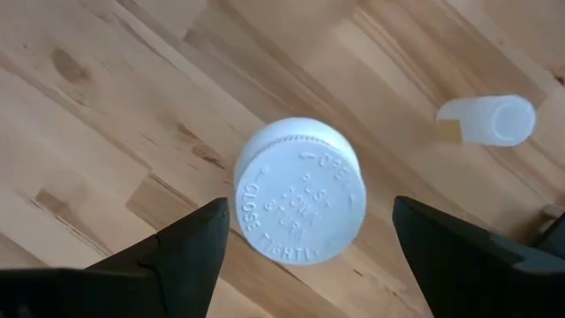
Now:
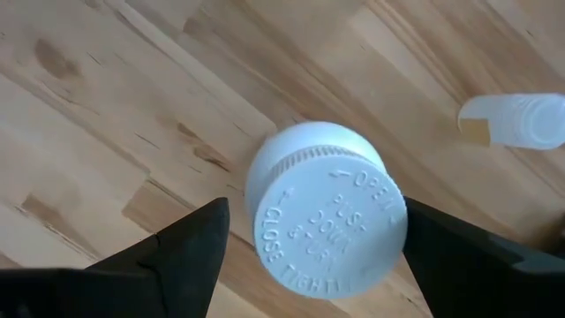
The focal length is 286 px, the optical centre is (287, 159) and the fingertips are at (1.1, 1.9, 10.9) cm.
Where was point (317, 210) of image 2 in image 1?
[288, 186]
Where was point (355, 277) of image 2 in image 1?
[321, 247]
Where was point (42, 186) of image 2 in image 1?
[53, 181]
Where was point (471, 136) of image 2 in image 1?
[446, 135]
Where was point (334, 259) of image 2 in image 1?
[303, 230]
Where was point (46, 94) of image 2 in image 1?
[61, 97]
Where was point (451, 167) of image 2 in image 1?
[431, 166]
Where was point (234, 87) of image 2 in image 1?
[229, 91]
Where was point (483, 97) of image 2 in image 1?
[457, 100]
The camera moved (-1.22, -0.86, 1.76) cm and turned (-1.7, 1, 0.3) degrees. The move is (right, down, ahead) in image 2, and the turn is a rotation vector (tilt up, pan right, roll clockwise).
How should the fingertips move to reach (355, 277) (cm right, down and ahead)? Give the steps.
Same point in image 1: (321, 247)
Lens distortion: small
Without the rotation = (321, 247) rotated by (1.7, -1, -0.3) degrees = (316, 237)
Parallax in y = 237 - 277 = -40 px
Pixels from centre = 237 - 159 = 78 px
Depth = (focal length * move down - pixels from centre * move ahead) / parallax = (286 * (-0.86) - 78 * 1.76) / (-40) = (-245.96 - 137.28) / (-40) = -383.24 / (-40) = 9.6 cm
Right of the camera = (x - centre x) * depth / focal length = (355 - 287) * 9.6 / 286 = 2.3 cm
Down from the camera = (y - centre y) * depth / focal length = (277 - 159) * 9.6 / 286 = 4.0 cm
Offset = (right, down, depth) - fingertips = (2.3, 4.0, 9.6) - (1.1, 1.9, 10.9) = (1.2, 2.1, -1.3) cm
Between the fingers? maybe
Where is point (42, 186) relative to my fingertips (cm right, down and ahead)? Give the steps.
Same point in image 1: (53, 181)
Lens distortion: small
Without the rotation = (53, 181) rotated by (1.7, -1, -0.3) degrees = (45, 174)
Parallax in y = 174 - 186 = -12 px
Pixels from centre = 174 - 159 = 15 px
Depth = (focal length * move down - pixels from centre * move ahead) / parallax = (286 * (-0.86) - 15 * 1.76) / (-12) = (-245.96 - 26.4) / (-12) = -272.36 / (-12) = 22.7 cm
Right of the camera ~ -19.7 cm
Down from the camera ~ 2.2 cm
Offset = (right, down, depth) - fingertips = (-19.7, 2.2, 22.7) - (1.1, 1.9, 10.9) = (-20.8, 0.3, 11.8) cm
Between the fingers? no
